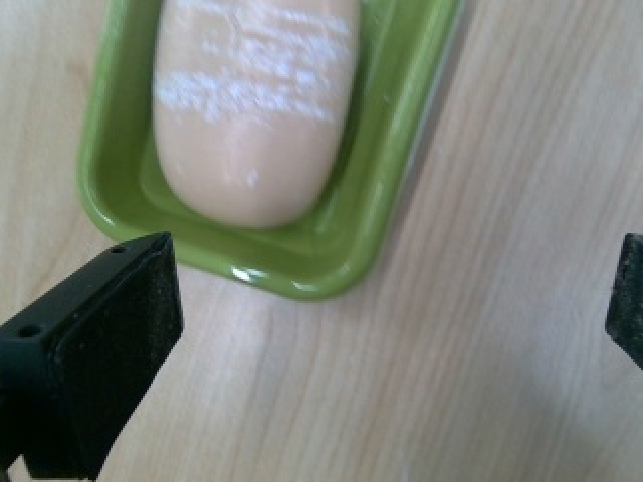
Query: Point to the soap, then give the depth in m.
Result: (250, 111), 0.127 m
